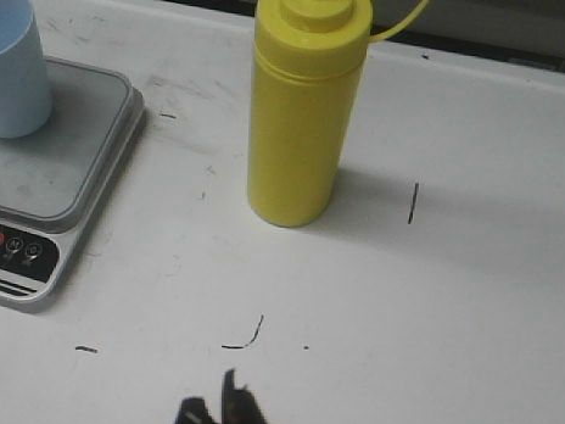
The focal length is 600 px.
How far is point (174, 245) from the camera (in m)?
0.44
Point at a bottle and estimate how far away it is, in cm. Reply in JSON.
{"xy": [311, 42], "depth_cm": 30.7}
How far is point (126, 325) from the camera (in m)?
0.41
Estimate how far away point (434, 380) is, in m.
0.39
